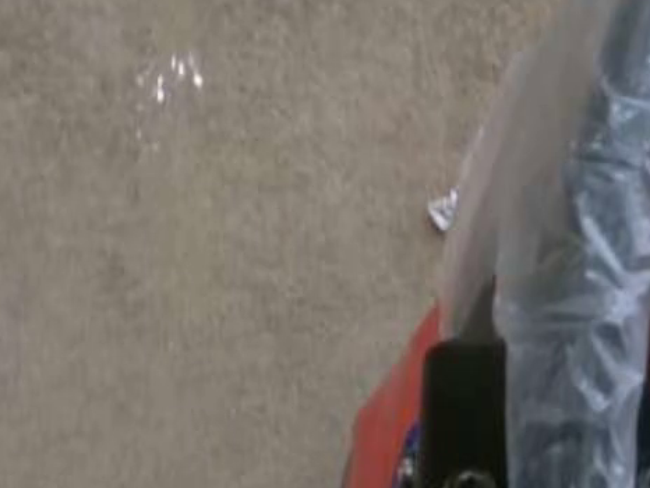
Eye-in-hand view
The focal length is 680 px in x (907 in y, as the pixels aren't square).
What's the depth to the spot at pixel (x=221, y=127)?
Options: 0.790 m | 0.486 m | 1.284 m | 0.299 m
0.486 m
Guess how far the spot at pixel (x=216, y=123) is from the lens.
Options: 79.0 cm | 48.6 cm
48.6 cm
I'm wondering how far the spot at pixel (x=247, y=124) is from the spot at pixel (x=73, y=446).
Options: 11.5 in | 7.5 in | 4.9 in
7.5 in
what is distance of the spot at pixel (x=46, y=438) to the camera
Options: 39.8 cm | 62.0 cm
39.8 cm
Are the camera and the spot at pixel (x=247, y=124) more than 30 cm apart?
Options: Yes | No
Yes
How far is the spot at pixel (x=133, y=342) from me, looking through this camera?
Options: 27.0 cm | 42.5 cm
42.5 cm
